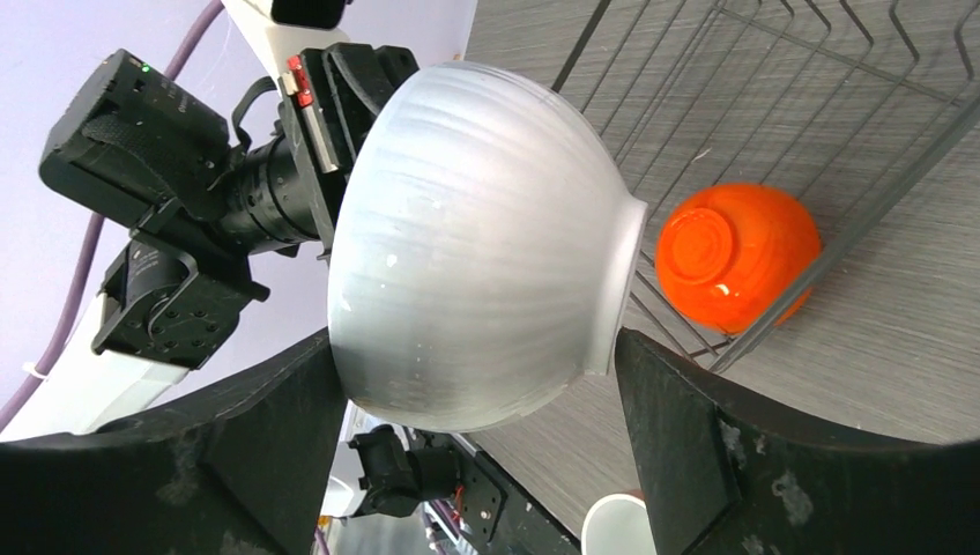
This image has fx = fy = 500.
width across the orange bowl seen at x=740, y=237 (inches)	4.0
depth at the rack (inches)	14.5
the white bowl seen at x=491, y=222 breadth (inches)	2.9
